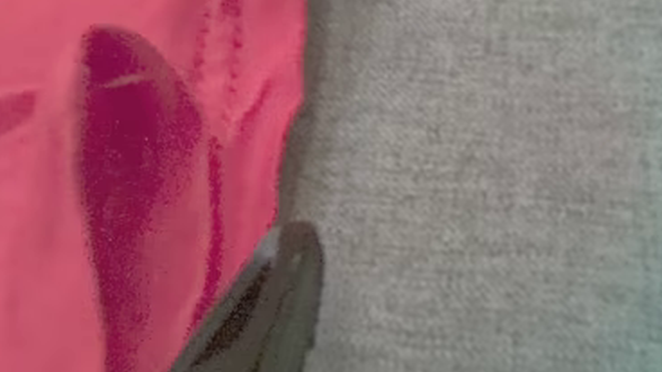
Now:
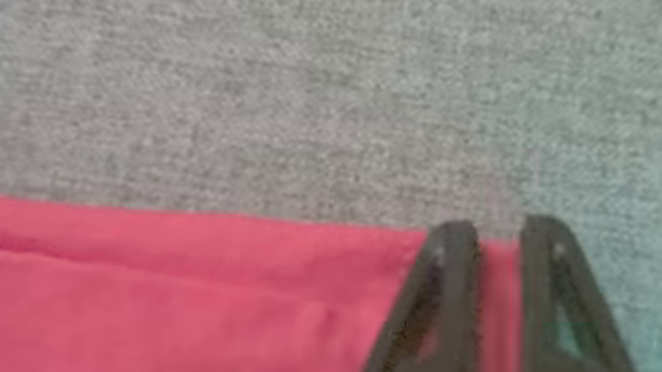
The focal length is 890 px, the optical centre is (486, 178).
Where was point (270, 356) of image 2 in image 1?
out of view
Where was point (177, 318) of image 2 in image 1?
out of view
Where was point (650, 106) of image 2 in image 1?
out of view
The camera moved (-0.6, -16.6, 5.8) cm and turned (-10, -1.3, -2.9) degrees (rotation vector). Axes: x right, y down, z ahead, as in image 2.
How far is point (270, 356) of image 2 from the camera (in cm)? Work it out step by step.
In image 1: out of view, so can't triangulate
Estimated depth ≈ 9.8 cm
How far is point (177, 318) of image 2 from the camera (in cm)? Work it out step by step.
In image 1: out of view, so can't triangulate
Estimated depth ≈ 10.0 cm
